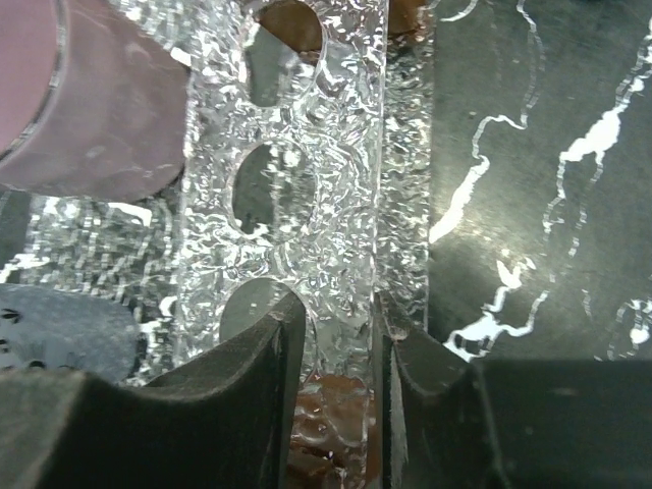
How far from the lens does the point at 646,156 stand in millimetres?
174

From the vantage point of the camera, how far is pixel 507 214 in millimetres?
189

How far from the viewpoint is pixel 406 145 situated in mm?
202

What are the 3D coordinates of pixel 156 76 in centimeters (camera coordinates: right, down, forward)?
(-7.1, -7.0, 19.0)

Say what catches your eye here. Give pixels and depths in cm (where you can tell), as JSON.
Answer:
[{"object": "clear dimpled panel", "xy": [323, 153]}, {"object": "purple mug", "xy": [29, 92], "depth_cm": 14.6}]

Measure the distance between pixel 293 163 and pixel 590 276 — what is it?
0.140 meters

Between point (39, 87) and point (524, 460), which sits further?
point (39, 87)

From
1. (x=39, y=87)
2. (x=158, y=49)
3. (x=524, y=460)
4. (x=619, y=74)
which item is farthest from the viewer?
(x=158, y=49)

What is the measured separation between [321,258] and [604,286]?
0.123 meters

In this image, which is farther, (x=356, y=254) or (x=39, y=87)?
(x=356, y=254)

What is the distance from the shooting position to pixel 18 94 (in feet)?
0.487

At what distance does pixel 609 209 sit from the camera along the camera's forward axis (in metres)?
0.178

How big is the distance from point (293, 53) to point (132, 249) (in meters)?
0.130

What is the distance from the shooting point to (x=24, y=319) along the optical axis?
0.168 m

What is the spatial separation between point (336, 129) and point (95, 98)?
0.310ft

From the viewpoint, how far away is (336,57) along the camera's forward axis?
0.202 meters

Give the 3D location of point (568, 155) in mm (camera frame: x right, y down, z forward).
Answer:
(105, -39, 183)

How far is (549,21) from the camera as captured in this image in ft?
0.613
